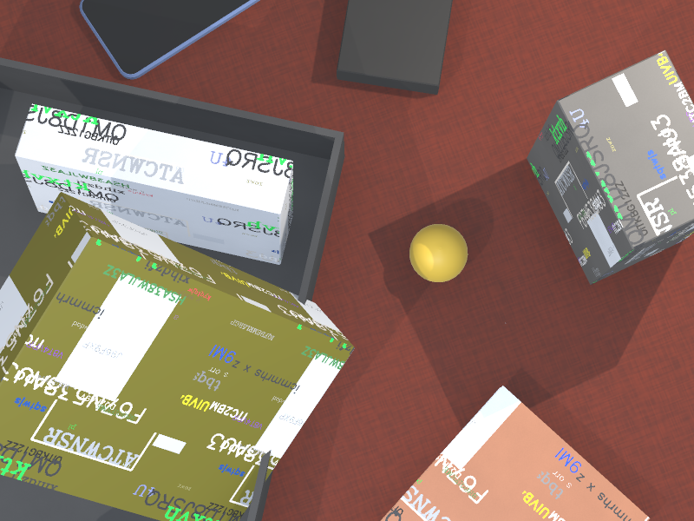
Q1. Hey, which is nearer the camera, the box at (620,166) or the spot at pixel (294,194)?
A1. box at (620,166)

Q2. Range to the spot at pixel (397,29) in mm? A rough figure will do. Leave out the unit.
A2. 1048

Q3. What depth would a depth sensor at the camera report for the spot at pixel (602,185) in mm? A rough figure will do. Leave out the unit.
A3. 891

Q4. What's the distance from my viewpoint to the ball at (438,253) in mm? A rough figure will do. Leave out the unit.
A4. 1009

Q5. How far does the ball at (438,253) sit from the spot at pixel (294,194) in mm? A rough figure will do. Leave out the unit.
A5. 115

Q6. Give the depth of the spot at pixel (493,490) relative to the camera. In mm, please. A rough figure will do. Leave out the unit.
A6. 1006

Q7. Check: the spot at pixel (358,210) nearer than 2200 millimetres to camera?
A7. yep

